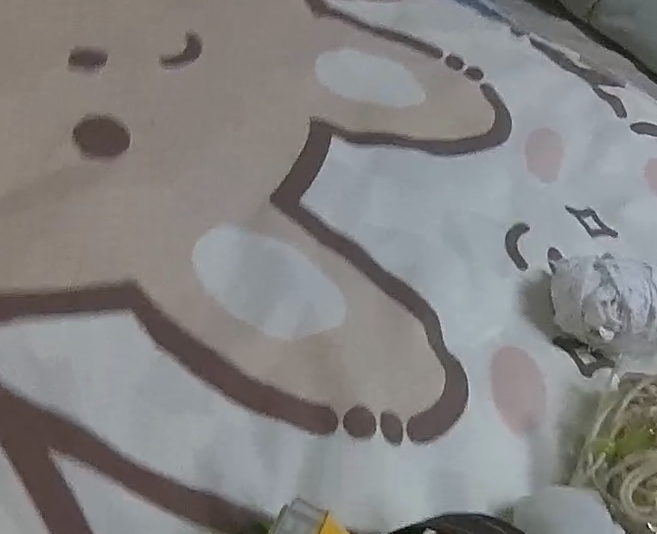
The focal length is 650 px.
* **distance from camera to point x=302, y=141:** 311 millimetres
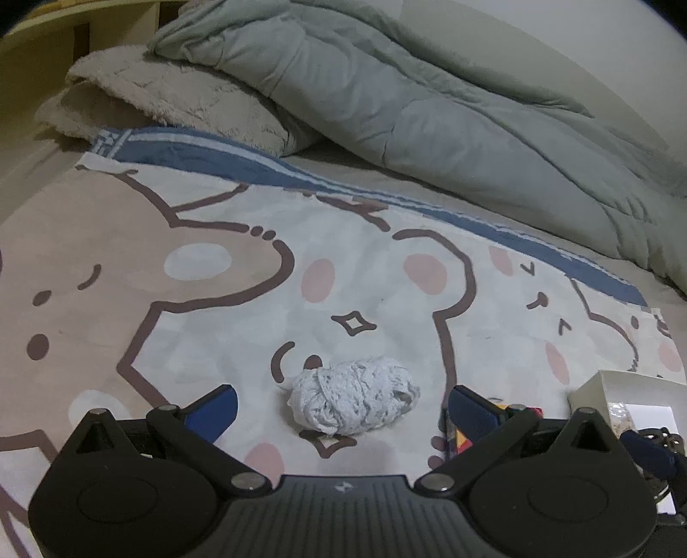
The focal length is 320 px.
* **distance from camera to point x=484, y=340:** 275 millimetres
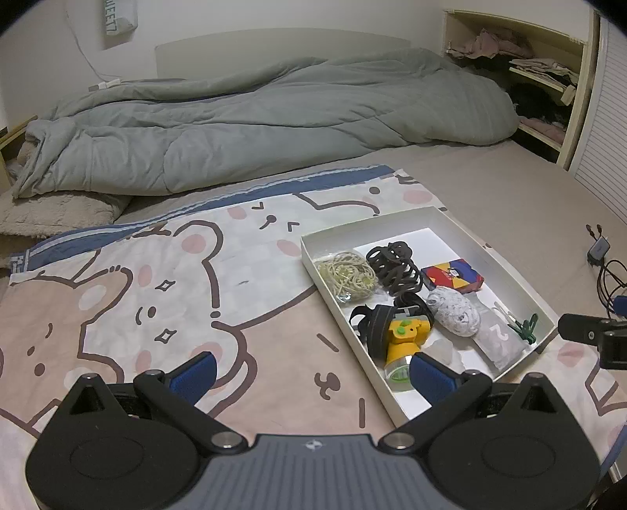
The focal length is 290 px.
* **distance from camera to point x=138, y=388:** 80 millimetres
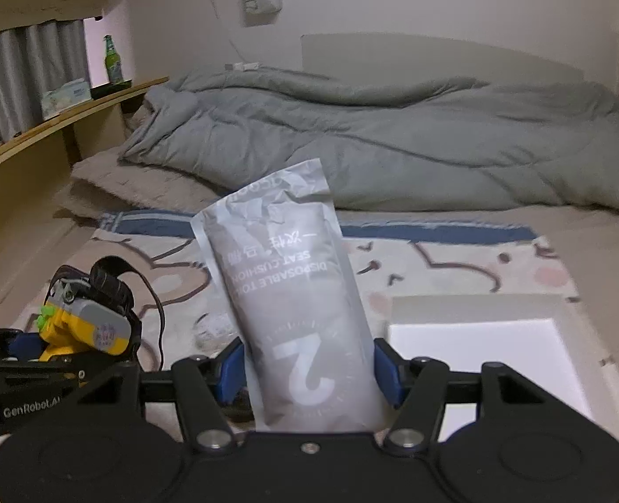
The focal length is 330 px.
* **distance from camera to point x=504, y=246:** 544 millimetres
